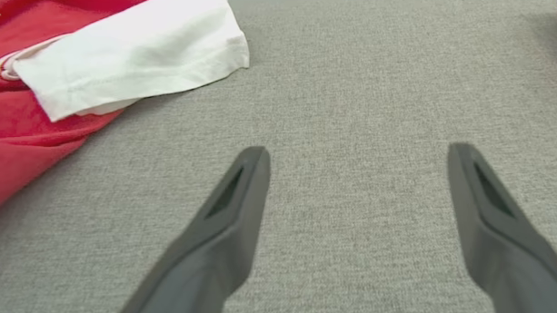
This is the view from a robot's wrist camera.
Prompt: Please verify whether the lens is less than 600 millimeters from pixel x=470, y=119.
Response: Yes

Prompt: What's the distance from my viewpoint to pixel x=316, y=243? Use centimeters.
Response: It's roughly 20 centimeters from the lens.

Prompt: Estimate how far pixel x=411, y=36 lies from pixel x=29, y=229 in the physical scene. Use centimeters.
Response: approx 26 centimeters

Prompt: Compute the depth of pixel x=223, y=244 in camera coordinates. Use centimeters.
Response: The camera is 8 centimeters from pixel x=223, y=244.

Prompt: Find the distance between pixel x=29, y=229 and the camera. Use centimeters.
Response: It's about 23 centimeters away.

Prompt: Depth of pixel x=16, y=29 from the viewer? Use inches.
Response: Roughly 12 inches.

